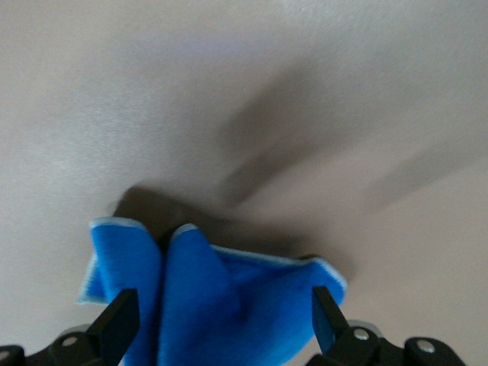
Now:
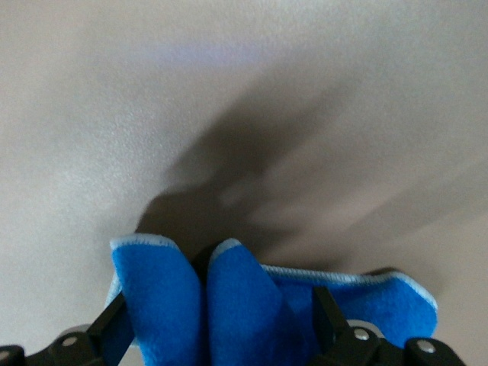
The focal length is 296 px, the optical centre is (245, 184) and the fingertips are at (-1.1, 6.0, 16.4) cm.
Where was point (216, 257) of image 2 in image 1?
[175, 238]
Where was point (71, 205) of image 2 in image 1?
[63, 188]
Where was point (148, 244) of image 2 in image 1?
[119, 225]
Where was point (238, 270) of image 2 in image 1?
[191, 248]
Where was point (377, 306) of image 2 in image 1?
[295, 281]
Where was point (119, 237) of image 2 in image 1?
[97, 219]
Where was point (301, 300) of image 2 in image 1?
[244, 275]
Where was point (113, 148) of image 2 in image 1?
[102, 144]
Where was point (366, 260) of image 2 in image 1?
[300, 246]
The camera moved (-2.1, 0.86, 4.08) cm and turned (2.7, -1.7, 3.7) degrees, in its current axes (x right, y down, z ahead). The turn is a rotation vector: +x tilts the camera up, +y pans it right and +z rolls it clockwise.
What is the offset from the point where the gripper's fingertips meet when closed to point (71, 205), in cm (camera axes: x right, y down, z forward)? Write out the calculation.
Match in image 1: (63, 188)
Lens distortion: small
Corrected for the turn = (63, 188) rotated by (-2.7, 1.7, -3.7) degrees = (75, 213)
Shift in y = 213 - 205 = 8 px, too small to triangulate
Estimated depth ≈ 16.3 cm
Right of the camera = (x - centre x) × depth / focal length = (71 - 245) × 16.3 / 296 = -9.6 cm
Down from the camera = (y - centre y) × depth / focal length = (205 - 184) × 16.3 / 296 = 1.2 cm
From the fingertips = (right, down, depth) - fingertips = (-9.6, 1.2, 16.3) - (-1.1, 6.0, 16.4) = (-8.5, -4.8, -0.1) cm
Between the fingers? no
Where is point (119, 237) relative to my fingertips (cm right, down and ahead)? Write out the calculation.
Match in image 1: (97, 219)
Lens distortion: small
Corrected for the turn = (97, 219) rotated by (-2.7, 1.7, -3.7) degrees = (110, 242)
Shift in x = 110 - 119 = -9 px, too small to triangulate
Estimated depth ≈ 16.2 cm
Right of the camera = (x - centre x) × depth / focal length = (119 - 245) × 16.2 / 296 = -6.9 cm
Down from the camera = (y - centre y) × depth / focal length = (237 - 184) × 16.2 / 296 = 2.9 cm
From the fingertips = (right, down, depth) - fingertips = (-6.9, 2.9, 16.2) - (-1.1, 6.0, 16.4) = (-5.8, -3.1, -0.2) cm
Between the fingers? no
